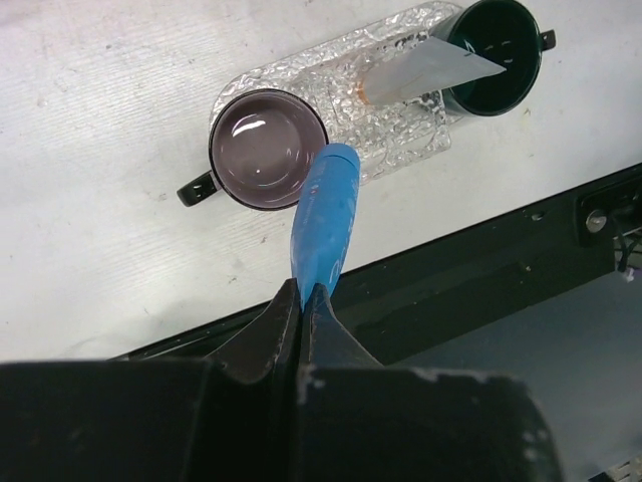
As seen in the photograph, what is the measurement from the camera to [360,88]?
37.3cm

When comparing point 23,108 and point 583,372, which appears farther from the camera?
point 583,372

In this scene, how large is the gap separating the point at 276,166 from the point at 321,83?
0.088 metres

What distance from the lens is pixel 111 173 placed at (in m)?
0.352

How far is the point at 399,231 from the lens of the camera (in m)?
0.437

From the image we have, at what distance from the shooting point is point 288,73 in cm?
36.1

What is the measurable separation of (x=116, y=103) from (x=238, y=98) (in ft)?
0.442

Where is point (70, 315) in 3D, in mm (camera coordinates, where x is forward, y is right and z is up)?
(379, -241, -68)

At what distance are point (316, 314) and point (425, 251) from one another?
0.367 meters

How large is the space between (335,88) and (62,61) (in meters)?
0.233

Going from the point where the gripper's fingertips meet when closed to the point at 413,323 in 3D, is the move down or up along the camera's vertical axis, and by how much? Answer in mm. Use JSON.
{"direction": "down", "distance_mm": 77}

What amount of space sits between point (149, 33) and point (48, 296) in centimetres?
25.7

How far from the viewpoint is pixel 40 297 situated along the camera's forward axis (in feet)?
1.209

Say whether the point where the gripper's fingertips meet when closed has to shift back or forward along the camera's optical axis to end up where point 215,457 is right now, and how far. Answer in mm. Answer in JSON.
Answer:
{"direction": "back", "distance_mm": 108}

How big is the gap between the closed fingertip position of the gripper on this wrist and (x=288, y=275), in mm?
273

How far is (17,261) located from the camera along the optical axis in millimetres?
355

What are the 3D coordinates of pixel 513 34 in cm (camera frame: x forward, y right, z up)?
(32.8, 16.3, 17.7)

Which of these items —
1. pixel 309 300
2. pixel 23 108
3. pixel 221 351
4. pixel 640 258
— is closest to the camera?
pixel 221 351

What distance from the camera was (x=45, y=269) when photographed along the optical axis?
362 mm

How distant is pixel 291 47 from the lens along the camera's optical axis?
1.172 ft

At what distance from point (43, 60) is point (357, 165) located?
0.283 meters

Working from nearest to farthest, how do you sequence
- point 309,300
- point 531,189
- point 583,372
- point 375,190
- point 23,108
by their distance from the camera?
1. point 309,300
2. point 23,108
3. point 375,190
4. point 531,189
5. point 583,372

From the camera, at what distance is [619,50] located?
17.16 inches

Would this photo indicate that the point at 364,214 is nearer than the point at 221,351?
No

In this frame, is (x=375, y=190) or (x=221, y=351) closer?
(x=221, y=351)

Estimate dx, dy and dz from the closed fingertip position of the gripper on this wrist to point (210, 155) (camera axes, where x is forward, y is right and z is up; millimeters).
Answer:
(133, -73, 82)

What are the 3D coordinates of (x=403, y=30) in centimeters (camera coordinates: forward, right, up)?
(37.4, 8.1, 20.5)
